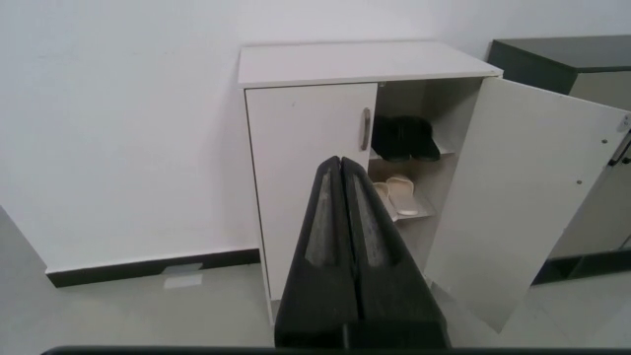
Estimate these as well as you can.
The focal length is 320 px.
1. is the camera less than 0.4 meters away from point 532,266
no
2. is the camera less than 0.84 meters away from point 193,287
no
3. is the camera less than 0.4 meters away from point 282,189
no
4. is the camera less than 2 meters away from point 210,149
yes
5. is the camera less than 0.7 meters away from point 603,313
no
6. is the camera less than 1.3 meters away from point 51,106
yes
